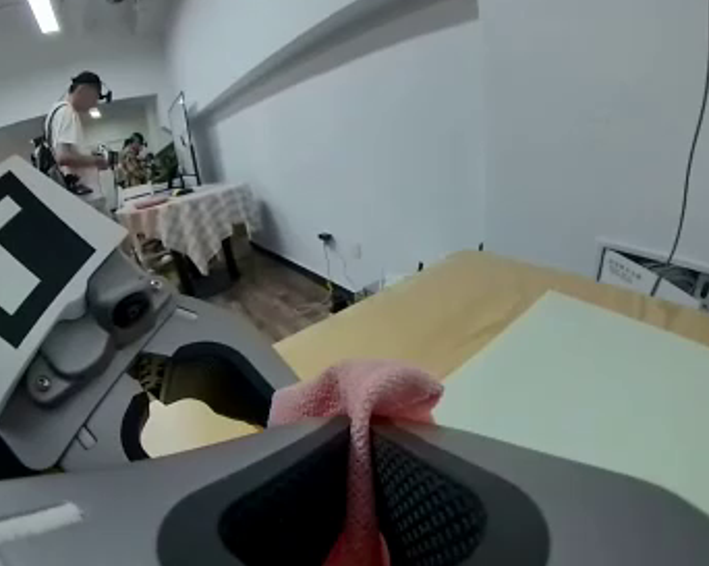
[INFO] farther target (the spot at 216,280, the spot at 552,278): The spot at 216,280
[INFO] closer to viewer the spot at 413,11 vs the spot at 210,278: The spot at 413,11
[INFO] 3D dist the spot at 280,21 to the spot at 413,11: 0.768 meters
[INFO] larger camera distance the spot at 496,32 or the spot at 280,21: The spot at 280,21
[INFO] the spot at 643,309 depth value: 0.324 meters
[INFO] spatial distance the spot at 216,280 to the spot at 210,278: 0.077 meters
